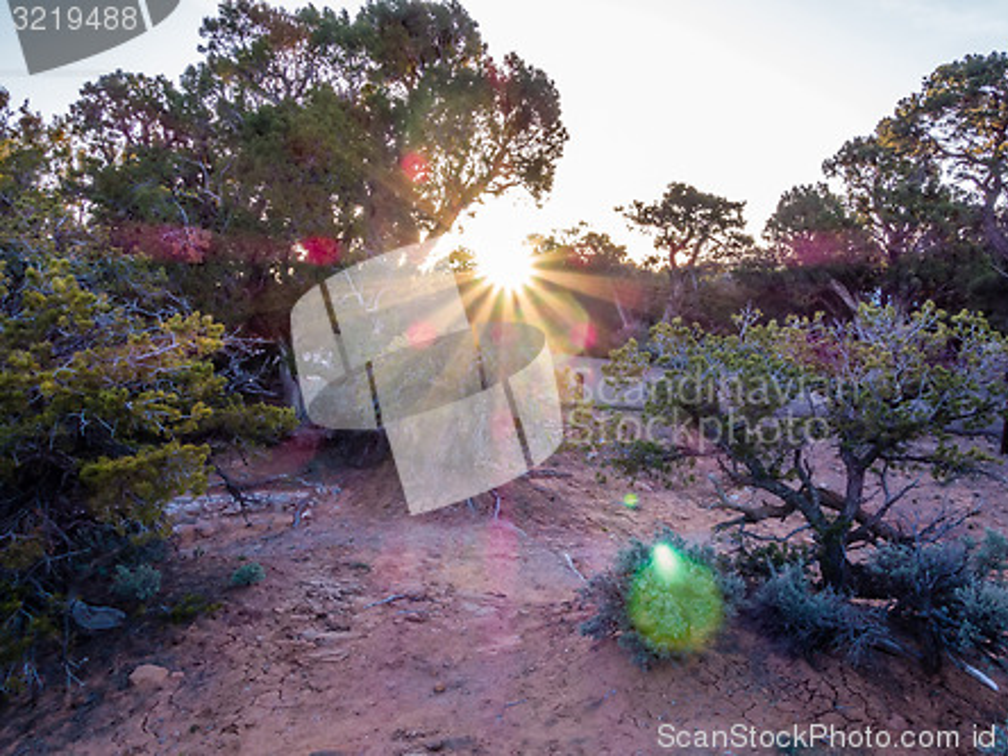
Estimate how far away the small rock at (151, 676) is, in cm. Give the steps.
Opposite edges: (129, 676), (169, 675)
Real size ≈ 30.6 cm
Size in the image = √((169 − 129)² + (676 − 675)²) = 40 px
Focal length ≈ 610 px
Distance = focal length × real size / size in the image = 610 × 30.6 / 40 = 466.6 cm
